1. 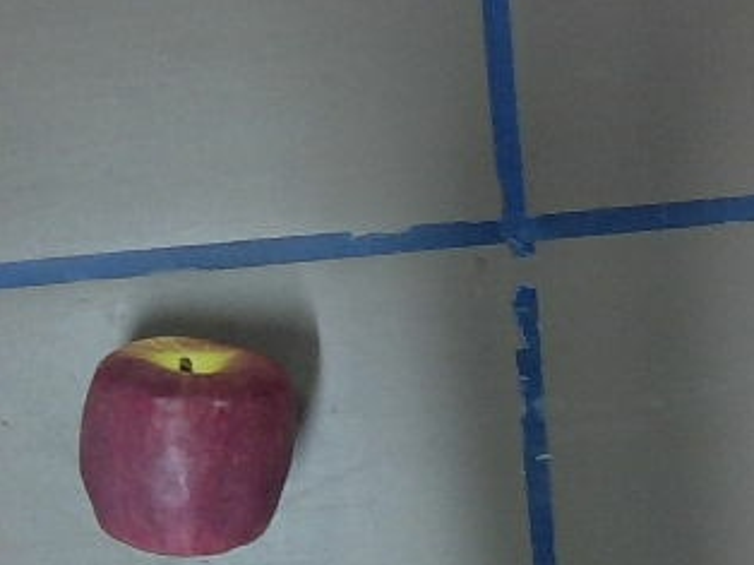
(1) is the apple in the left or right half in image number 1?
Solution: left
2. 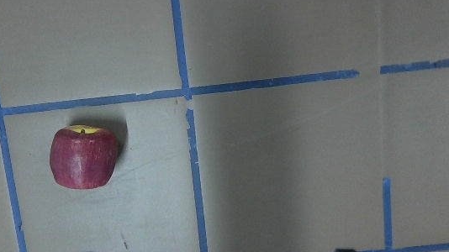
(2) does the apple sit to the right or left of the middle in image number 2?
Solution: left
